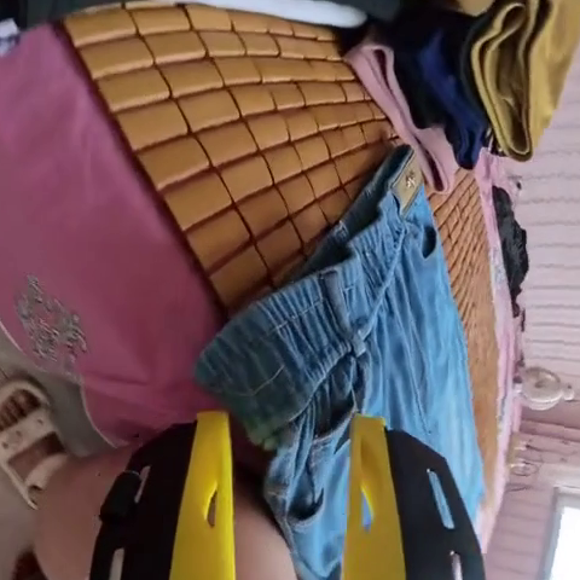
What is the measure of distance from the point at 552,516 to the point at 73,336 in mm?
3109

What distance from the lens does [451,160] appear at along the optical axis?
488 mm

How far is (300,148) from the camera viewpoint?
0.292 m

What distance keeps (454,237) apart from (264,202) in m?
0.520

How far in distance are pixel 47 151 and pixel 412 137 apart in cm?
44.2

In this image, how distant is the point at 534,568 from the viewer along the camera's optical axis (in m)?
1.451

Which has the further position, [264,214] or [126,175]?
[264,214]

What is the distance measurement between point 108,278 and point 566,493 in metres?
3.336

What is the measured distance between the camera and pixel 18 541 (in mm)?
423

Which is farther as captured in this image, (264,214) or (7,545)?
(7,545)

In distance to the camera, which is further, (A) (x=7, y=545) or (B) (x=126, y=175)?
(A) (x=7, y=545)

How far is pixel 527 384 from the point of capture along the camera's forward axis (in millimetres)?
1567

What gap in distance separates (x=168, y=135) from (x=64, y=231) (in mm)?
82

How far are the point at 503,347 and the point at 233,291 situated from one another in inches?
54.21

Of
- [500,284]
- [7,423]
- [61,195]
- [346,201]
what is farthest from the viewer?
[500,284]

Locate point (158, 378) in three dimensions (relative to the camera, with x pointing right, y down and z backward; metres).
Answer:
(-0.087, 0.054, -0.210)

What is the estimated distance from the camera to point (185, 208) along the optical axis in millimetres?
200

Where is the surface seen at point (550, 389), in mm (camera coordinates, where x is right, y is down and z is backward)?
(1448, 433, -1505)

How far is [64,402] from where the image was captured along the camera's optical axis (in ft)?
1.872

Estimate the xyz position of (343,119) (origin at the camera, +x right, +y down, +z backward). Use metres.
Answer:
(0.054, -0.187, -0.356)

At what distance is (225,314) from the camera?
214 millimetres

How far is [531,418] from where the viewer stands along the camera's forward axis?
244.7 centimetres

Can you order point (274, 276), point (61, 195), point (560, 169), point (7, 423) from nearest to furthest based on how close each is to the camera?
1. point (61, 195)
2. point (274, 276)
3. point (7, 423)
4. point (560, 169)
